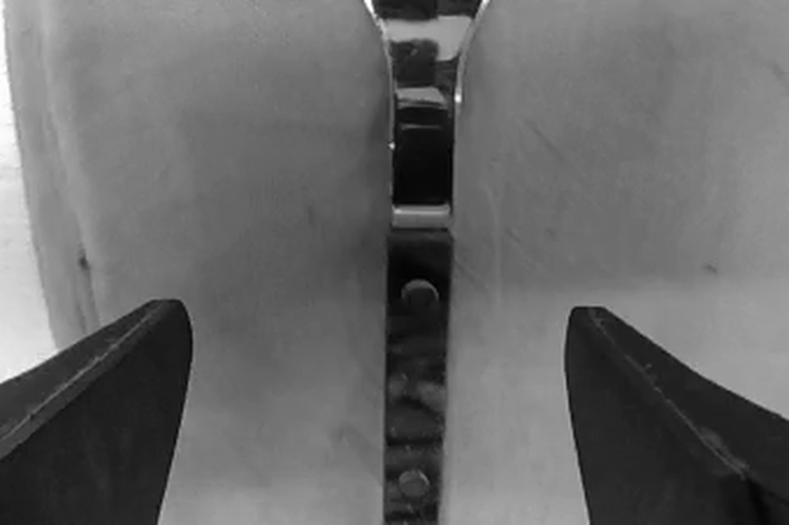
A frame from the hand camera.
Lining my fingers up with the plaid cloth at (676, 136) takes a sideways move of 53 millimetres right.
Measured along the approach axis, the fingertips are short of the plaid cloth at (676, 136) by 33 millimetres.
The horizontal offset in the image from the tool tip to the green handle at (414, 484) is 6 millimetres right.
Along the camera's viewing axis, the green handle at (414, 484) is 188 millimetres out.
